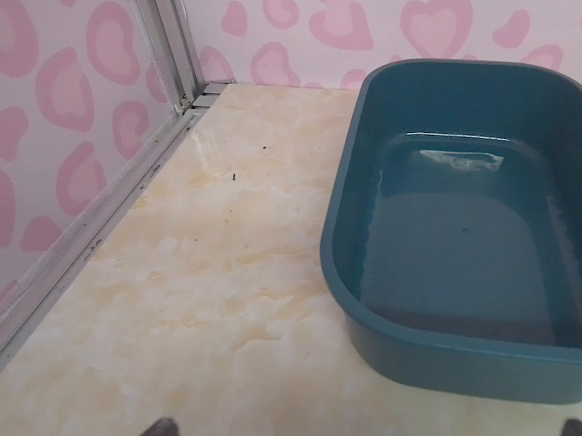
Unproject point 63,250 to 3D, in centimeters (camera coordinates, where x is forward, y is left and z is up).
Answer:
(37.9, 18.9, -2.7)

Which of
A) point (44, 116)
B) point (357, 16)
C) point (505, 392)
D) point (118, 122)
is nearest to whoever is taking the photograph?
point (505, 392)

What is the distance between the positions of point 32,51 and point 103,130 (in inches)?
3.36

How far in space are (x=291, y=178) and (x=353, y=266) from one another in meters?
0.120

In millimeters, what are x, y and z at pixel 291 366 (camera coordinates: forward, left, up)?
(214, -2, -75)

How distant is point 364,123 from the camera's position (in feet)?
0.873

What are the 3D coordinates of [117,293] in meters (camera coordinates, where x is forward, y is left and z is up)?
(0.271, 0.105, -0.045)

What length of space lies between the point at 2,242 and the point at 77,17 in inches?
7.44

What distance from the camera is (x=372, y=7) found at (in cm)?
39.9

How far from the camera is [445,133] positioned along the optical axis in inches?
12.86

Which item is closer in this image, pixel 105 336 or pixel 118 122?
pixel 105 336

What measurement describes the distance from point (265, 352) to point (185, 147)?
0.220m

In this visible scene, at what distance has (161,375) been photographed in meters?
0.226

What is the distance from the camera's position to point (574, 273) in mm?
214

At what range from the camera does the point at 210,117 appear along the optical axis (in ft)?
1.367

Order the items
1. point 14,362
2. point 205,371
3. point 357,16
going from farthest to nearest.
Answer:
point 357,16
point 14,362
point 205,371

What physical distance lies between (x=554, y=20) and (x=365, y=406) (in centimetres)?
38.8

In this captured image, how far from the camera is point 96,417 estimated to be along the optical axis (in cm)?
21.6

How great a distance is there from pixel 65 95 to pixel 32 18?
5.7 cm

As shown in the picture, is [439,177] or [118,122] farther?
[118,122]

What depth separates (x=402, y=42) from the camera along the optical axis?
0.410m

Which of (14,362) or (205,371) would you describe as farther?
(14,362)

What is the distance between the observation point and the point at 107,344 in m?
0.245
